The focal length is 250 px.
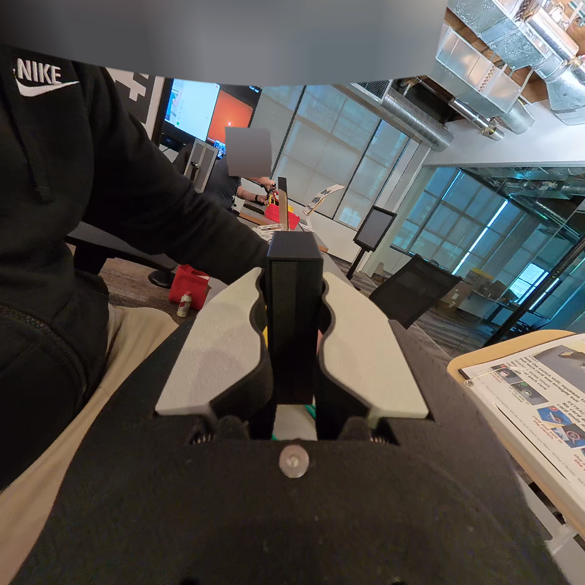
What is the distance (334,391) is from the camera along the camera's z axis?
0.07m

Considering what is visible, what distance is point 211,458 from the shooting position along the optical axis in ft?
0.16

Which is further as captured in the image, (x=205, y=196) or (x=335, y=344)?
(x=205, y=196)

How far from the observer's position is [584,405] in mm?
342

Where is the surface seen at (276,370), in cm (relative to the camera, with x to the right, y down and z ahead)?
(-0.8, 3.9, 12.2)

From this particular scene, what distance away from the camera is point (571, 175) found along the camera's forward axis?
3460 millimetres

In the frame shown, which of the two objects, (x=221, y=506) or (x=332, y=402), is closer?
(x=221, y=506)

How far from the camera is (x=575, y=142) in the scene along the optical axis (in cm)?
256.6

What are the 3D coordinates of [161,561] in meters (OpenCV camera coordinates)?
(-0.020, 0.041, 0.038)

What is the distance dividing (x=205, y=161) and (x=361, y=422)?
1.91 metres

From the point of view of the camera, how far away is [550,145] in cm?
279.9

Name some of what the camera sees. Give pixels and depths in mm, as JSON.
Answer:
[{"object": "switch", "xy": [292, 303], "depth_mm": 107}, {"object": "printed sheet", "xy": [531, 405], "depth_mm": 363}, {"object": "black hoodie", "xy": [63, 221], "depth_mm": 243}]

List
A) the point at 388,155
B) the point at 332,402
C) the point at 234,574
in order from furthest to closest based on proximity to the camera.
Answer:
the point at 388,155 > the point at 332,402 > the point at 234,574

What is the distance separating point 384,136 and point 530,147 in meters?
2.48

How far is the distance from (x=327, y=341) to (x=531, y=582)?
2.28 inches

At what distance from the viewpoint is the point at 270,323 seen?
113 mm

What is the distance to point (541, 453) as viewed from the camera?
312 mm

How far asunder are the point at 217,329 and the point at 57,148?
280 mm
